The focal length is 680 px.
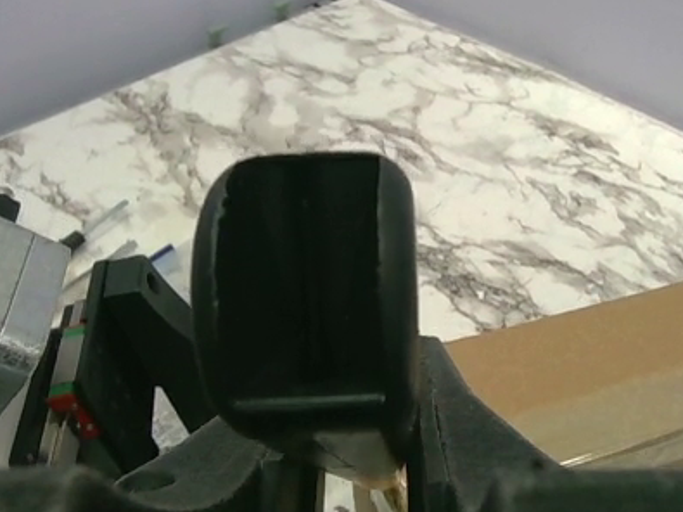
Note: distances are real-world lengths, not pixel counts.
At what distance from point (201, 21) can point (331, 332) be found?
84.5 cm

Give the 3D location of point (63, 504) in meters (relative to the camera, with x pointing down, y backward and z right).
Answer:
(0.013, -0.036, -0.014)

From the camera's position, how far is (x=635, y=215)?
563 millimetres

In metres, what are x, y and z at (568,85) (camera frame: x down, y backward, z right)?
(-0.184, -0.715, 0.245)

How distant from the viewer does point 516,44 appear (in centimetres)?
76.6

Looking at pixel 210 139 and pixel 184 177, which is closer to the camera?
pixel 184 177

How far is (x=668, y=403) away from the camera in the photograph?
221 millimetres

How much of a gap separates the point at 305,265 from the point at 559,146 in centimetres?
61.9

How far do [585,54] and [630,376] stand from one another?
56.2 centimetres

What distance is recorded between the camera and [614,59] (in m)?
0.679

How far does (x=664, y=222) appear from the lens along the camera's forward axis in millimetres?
556

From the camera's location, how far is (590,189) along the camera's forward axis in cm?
59.1

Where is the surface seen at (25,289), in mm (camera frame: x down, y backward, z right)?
(8, -157, -70)

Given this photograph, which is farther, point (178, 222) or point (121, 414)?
point (178, 222)

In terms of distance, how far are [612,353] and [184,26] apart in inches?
28.58

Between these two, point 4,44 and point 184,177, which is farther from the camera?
point 4,44

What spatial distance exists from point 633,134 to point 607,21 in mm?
120

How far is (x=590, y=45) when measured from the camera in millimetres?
693

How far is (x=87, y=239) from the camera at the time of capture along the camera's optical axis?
0.570m

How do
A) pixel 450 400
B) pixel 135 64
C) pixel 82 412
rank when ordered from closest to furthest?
pixel 450 400
pixel 82 412
pixel 135 64

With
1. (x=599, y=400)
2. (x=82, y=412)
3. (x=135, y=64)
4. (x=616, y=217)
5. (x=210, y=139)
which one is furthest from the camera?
(x=135, y=64)

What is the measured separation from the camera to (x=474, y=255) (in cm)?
53.8

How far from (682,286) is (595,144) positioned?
0.410 meters
